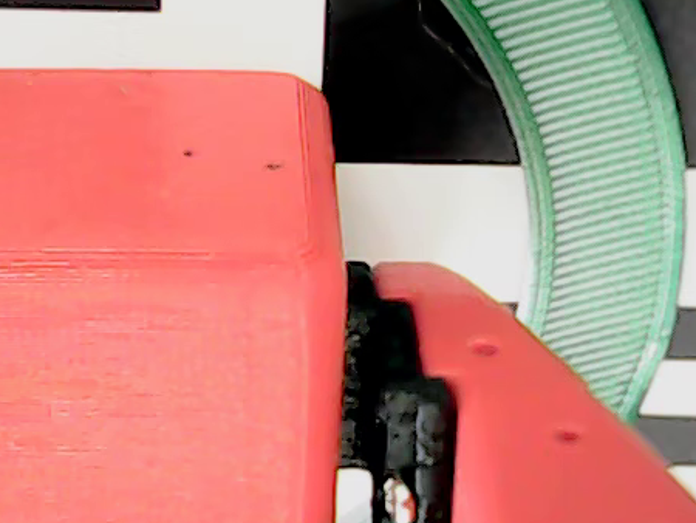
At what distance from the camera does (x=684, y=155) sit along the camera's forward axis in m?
0.061

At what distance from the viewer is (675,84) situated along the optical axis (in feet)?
0.192

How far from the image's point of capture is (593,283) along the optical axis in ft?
0.209

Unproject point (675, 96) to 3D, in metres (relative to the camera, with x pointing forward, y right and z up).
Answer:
(0.059, 0.019, 0.010)

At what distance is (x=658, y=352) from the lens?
0.066 metres

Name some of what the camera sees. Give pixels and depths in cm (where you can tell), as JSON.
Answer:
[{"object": "red cube", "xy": [115, 331]}, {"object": "ridged green circle", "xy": [602, 144], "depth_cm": 6.0}]

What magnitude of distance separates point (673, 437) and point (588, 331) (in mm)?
11

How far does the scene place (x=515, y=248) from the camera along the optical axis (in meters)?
0.063

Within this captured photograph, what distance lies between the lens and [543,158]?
0.199ft

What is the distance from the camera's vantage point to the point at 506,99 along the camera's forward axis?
5.9 cm

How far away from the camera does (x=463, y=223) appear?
0.062 metres

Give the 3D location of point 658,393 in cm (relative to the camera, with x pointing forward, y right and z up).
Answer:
(6.7, 2.1, -0.9)
